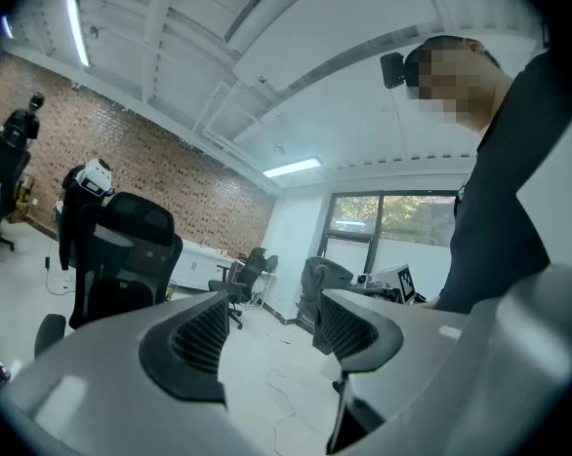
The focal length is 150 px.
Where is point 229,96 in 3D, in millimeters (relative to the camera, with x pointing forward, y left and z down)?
(1252, 618, -1493)

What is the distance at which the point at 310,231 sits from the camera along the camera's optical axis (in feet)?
8.850

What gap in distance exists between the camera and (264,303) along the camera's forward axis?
2.814 metres

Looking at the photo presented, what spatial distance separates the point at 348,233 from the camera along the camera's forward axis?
8.200ft

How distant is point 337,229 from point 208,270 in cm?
240.2

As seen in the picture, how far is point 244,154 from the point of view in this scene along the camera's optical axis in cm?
245.0

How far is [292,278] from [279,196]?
202.8 centimetres

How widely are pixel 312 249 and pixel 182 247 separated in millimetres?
2230

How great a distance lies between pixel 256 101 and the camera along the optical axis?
1.566 m

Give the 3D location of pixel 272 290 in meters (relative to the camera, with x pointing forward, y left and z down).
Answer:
(2.796, 0.252, 1.252)

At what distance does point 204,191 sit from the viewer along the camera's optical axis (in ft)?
8.105

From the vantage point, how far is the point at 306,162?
193.0cm

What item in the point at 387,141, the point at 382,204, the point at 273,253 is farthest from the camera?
the point at 273,253

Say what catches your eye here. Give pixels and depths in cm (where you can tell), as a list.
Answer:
- ceiling strip [293,168]: 217.4 cm
- windows [384,218]

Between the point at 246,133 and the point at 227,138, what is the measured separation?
2.132 feet

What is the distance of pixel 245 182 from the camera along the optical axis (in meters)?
3.084

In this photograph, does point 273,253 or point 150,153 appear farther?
point 273,253

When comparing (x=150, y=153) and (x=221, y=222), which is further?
(x=221, y=222)
